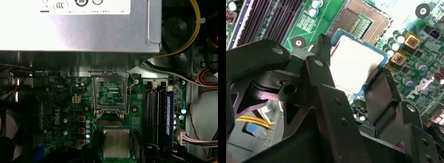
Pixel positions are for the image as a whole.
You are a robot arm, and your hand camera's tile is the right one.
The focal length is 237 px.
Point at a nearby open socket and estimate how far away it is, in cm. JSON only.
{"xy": [362, 20], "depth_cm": 19.2}
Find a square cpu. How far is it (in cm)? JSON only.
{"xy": [352, 53], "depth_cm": 14.4}
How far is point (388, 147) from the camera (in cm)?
9.0
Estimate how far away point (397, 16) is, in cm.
19.3
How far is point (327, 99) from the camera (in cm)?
8.6
